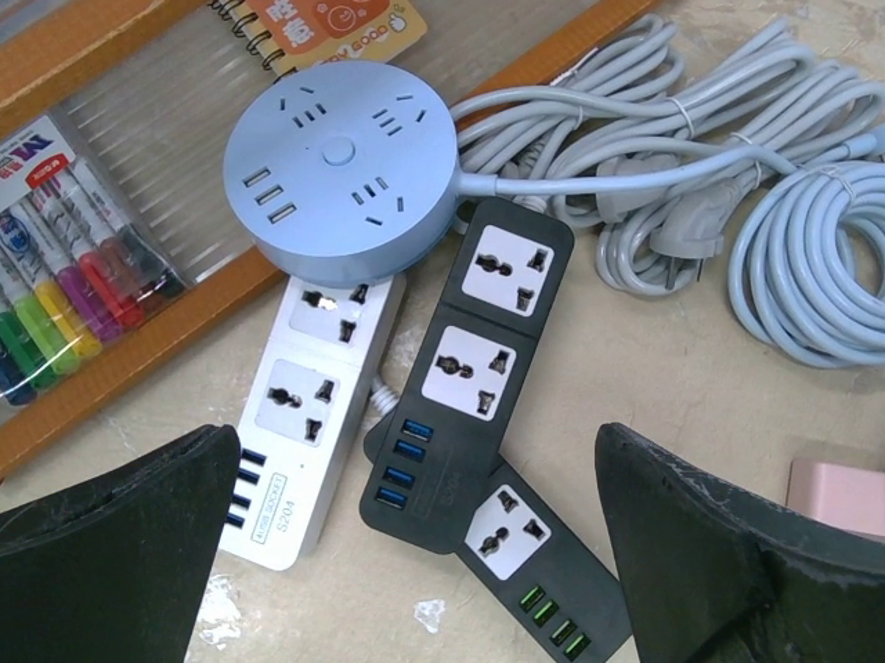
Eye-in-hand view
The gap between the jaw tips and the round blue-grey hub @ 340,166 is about 0.161 metres.
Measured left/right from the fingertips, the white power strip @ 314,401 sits 0.055 metres to the left.
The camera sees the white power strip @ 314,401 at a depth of 0.282 metres.
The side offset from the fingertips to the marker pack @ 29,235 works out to 0.198 metres to the left.
